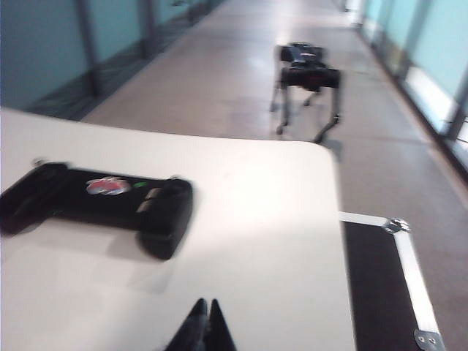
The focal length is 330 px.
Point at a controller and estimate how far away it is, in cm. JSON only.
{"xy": [151, 206], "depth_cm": 37.6}
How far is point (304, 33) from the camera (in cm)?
425.8
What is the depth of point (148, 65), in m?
3.086
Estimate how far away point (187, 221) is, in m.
0.396
